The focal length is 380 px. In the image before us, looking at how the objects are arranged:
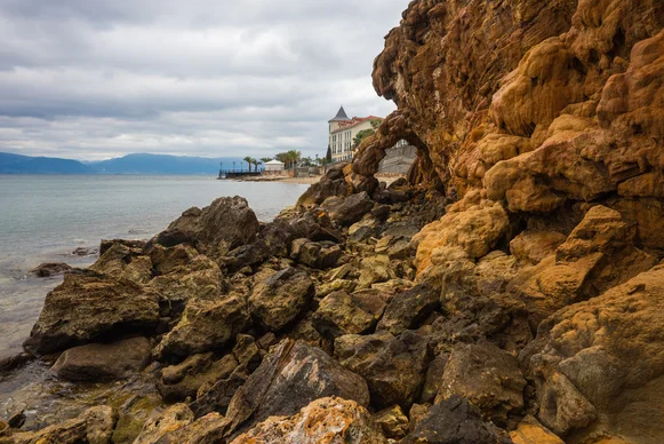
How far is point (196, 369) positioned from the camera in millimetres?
8230

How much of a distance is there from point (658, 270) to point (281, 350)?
558 centimetres

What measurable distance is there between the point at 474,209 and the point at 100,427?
9.54 metres

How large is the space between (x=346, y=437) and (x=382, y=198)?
28003mm

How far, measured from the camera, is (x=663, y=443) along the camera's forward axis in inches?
161

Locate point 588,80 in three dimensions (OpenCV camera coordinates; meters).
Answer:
(5.87, -3.24, 8.84)

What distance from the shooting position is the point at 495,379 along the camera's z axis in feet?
17.2

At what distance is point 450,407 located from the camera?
174 inches

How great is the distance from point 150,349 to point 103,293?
2001mm

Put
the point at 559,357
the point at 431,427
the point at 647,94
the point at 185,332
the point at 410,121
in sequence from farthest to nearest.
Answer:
the point at 410,121
the point at 185,332
the point at 647,94
the point at 559,357
the point at 431,427

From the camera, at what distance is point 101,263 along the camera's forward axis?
13.3m

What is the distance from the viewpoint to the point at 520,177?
349 inches

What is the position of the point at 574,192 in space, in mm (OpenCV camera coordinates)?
(4814, -579, 7660)

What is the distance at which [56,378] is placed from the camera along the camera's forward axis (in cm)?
890

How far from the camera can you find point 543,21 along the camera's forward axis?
11240 mm

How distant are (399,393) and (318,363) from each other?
51.9 inches

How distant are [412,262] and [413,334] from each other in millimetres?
7189

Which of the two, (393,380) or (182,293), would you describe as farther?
(182,293)

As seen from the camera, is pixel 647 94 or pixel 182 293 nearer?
pixel 647 94

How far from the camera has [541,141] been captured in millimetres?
9557

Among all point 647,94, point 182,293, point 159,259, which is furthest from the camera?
point 159,259

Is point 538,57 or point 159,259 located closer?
point 538,57

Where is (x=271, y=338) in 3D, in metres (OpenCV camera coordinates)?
(-1.46, 2.79, 9.22)
